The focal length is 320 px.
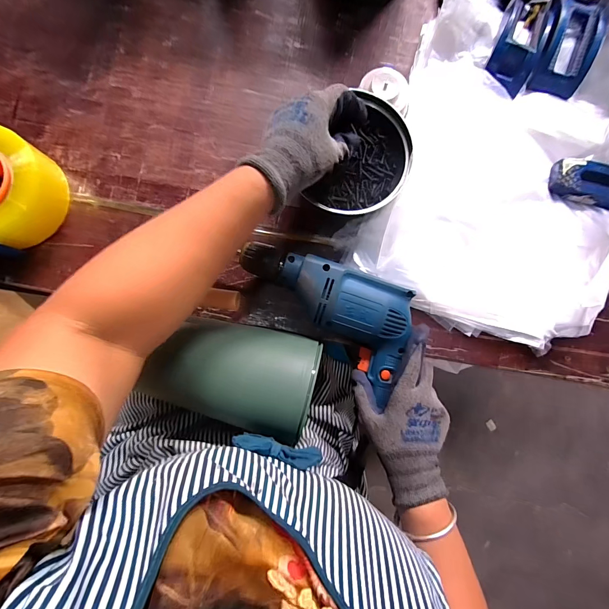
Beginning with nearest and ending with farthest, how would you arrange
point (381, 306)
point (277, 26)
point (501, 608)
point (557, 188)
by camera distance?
point (381, 306)
point (557, 188)
point (277, 26)
point (501, 608)

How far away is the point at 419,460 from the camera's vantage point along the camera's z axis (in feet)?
1.08

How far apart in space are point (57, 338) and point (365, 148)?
14.88 inches

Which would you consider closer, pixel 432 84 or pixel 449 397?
pixel 432 84

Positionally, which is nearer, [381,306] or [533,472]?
[381,306]

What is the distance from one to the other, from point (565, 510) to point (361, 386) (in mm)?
1206

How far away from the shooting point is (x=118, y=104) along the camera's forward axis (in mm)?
461

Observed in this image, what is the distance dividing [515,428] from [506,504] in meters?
0.26

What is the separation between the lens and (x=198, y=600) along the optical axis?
14.4 centimetres

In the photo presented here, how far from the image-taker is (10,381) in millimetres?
197

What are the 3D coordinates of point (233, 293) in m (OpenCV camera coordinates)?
(-0.078, -0.011, 0.367)

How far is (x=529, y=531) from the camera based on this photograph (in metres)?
1.03

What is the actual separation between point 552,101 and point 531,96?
30mm

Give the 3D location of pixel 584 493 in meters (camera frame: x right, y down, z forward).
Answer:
(0.977, 0.657, 1.025)

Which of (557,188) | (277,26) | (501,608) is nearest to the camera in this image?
(557,188)

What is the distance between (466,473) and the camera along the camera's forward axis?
3.501 feet

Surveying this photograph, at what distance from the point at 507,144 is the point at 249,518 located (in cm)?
55.0

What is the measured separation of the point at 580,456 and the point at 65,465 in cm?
150.0

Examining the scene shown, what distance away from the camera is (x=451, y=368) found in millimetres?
656

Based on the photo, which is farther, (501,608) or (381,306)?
(501,608)

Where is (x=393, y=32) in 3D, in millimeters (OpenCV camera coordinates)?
(131, -391, 466)

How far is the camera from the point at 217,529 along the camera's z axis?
0.19 metres

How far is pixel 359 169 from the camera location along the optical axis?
1.326 ft
